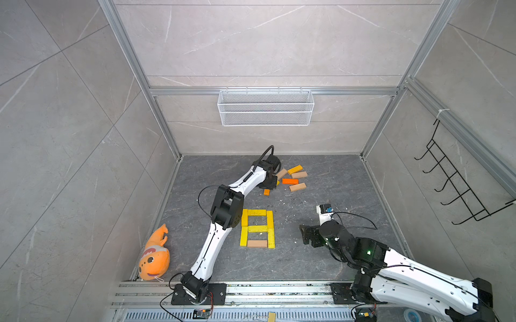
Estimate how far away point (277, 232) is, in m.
0.914
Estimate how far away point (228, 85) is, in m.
0.927
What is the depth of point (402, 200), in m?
0.969
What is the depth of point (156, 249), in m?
0.788
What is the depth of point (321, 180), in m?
1.109
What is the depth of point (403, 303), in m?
0.562
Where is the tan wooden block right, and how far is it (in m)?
(250, 243), 0.869 m
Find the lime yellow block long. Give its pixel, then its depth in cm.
(259, 228), 91.3 cm
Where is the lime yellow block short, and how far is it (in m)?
(269, 213), 0.960 m
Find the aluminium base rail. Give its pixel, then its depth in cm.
(272, 302), 74.5 cm
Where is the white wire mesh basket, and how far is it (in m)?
(235, 110), 0.898 m
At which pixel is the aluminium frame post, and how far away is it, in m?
(128, 46), 0.779 m
